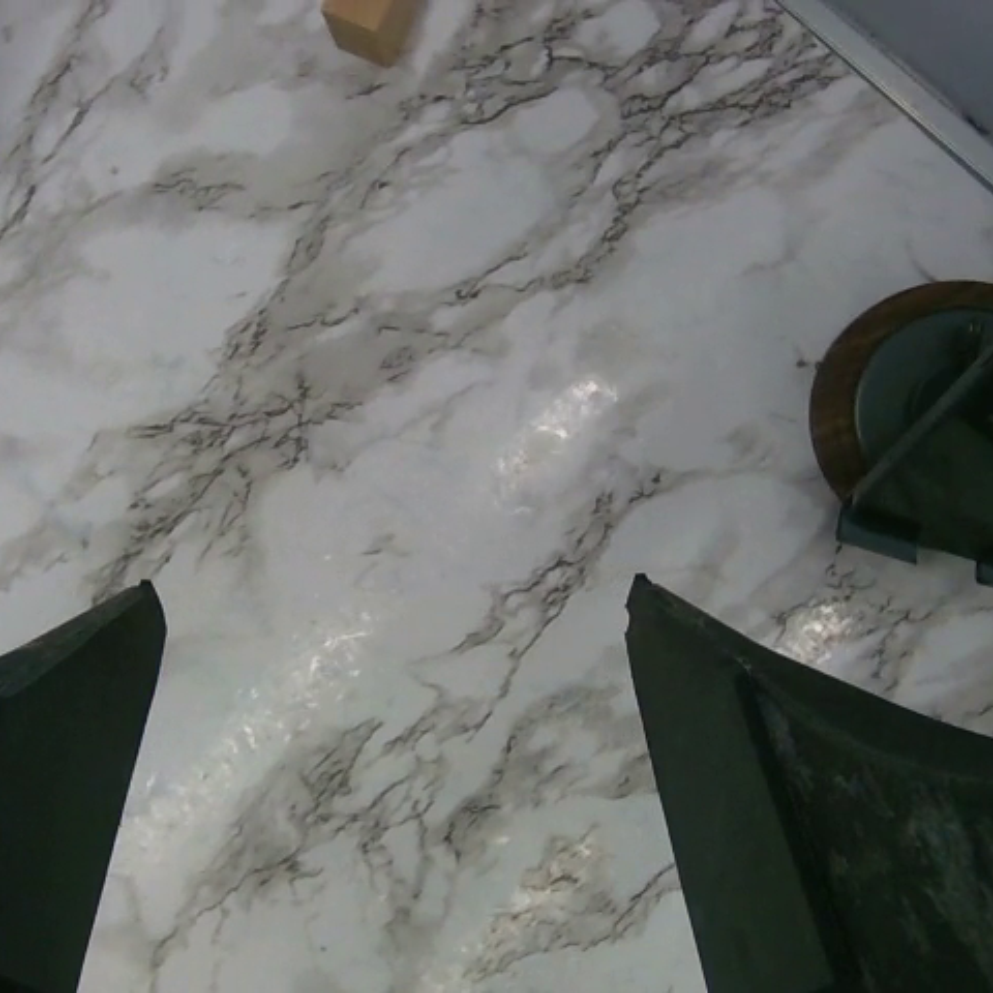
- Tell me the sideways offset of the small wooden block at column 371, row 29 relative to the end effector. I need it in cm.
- 1.2 cm left
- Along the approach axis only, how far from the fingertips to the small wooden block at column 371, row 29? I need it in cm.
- approximately 24.8 cm
